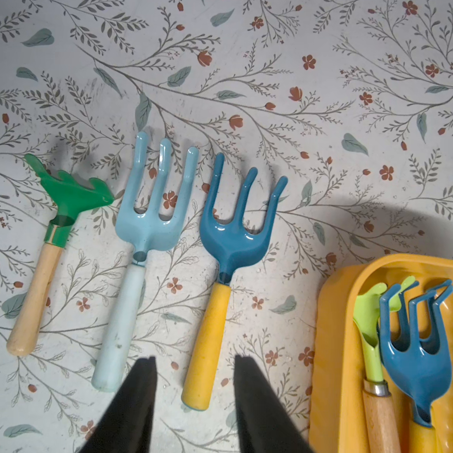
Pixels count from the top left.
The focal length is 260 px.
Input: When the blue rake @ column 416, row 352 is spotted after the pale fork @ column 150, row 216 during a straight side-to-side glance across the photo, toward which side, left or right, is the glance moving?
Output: right
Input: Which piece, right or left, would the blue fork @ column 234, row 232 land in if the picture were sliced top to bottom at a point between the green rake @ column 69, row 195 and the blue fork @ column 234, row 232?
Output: right
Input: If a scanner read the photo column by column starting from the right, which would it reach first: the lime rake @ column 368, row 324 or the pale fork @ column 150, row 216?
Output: the lime rake
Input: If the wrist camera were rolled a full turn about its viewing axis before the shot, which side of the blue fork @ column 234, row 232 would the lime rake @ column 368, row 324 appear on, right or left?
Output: right
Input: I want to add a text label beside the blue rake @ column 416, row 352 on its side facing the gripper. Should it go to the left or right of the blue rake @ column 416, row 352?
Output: left
